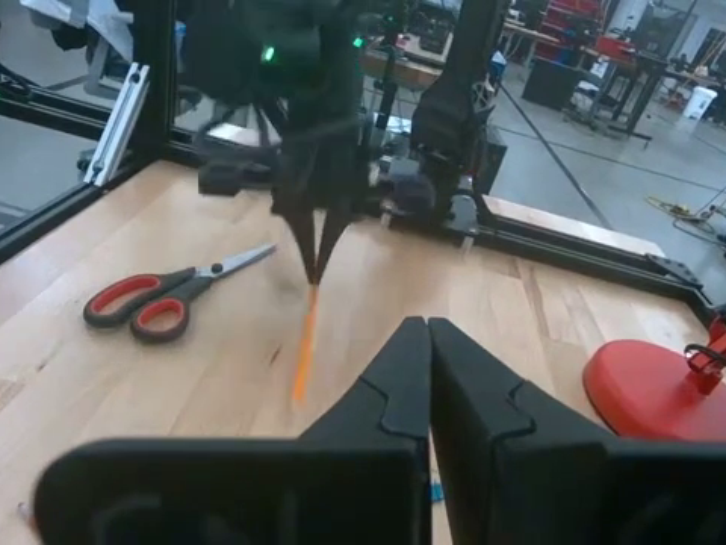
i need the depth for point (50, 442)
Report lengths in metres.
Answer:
About 0.279 m.
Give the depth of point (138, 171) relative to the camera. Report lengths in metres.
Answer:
About 0.575 m.
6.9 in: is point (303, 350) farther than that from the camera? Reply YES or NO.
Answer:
YES.
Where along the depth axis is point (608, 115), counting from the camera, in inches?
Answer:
About 175.3 in.
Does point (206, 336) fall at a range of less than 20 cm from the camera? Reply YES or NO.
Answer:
NO.
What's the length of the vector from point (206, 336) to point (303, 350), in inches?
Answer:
About 2.9 in.
